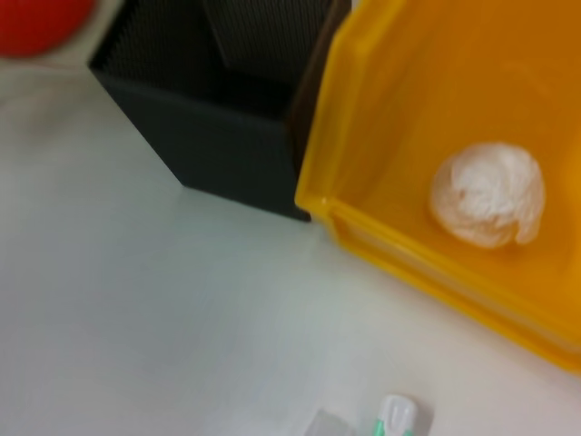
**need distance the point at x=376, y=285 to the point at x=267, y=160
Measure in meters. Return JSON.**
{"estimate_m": 0.088}

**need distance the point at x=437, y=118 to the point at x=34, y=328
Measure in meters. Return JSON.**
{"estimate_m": 0.220}

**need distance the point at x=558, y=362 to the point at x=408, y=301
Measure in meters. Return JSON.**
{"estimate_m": 0.066}

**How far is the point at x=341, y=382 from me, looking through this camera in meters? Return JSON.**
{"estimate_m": 0.241}

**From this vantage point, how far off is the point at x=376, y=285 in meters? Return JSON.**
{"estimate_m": 0.254}

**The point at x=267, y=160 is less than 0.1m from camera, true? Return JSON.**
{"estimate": false}

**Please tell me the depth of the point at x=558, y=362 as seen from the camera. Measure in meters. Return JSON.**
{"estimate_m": 0.205}

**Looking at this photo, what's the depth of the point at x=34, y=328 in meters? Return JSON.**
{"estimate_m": 0.264}

